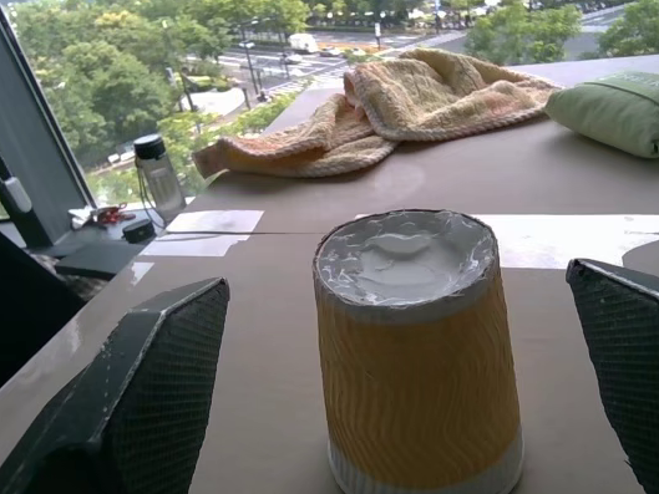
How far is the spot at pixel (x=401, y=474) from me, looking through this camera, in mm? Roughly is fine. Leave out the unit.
137
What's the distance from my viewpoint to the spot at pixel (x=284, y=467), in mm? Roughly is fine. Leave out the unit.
172
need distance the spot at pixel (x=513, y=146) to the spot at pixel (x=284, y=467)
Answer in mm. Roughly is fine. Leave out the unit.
331
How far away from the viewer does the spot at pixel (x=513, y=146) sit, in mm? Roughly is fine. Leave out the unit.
405
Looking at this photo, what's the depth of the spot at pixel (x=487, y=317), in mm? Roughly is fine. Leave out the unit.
126
